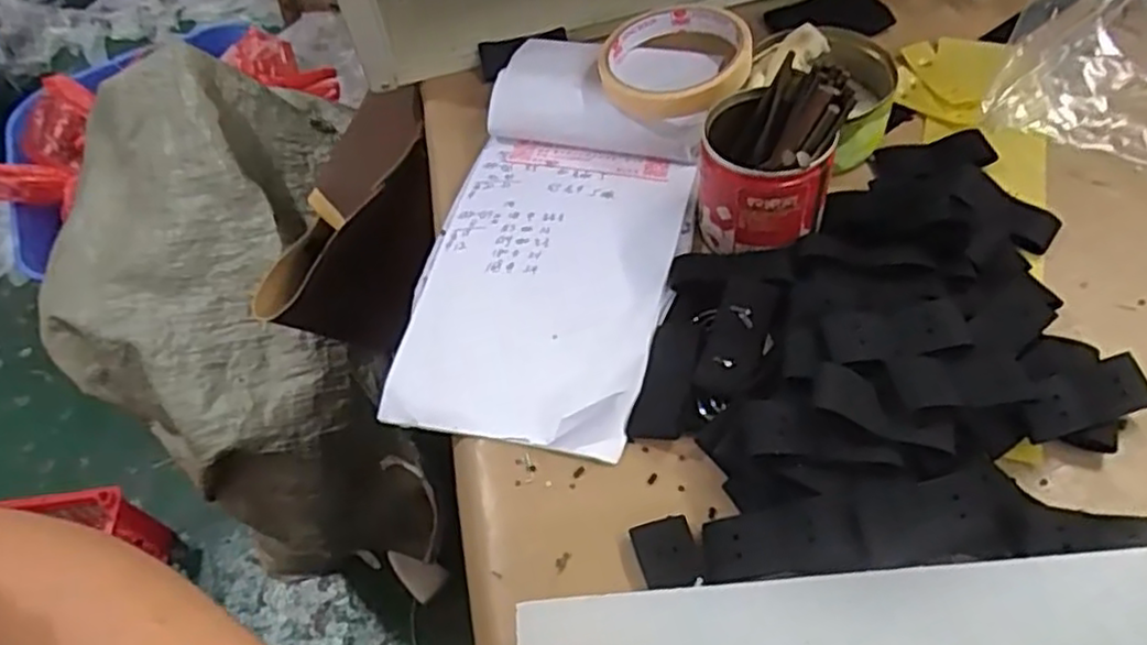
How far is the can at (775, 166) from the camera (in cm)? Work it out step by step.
Opposite edges: (791, 52), (730, 254)
Physical span ≈ 10.5 cm
Span in the image = sqrt((791 - 730)^2 + (254 - 52)^2) = 211 px
Focal length ≈ 770 px
Distance from the camera = focal length * physical span / span in the image = 770 * 10.5 / 211 = 38.3 cm
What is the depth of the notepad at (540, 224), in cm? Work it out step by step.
Opposite edges: (599, 45), (470, 436)
Physical span ≈ 22.7 cm
Span in the image = sqrt((599 - 470)^2 + (436 - 45)^2) = 412 px
Distance from the camera = focal length * physical span / span in the image = 770 * 22.7 / 412 = 42.4 cm
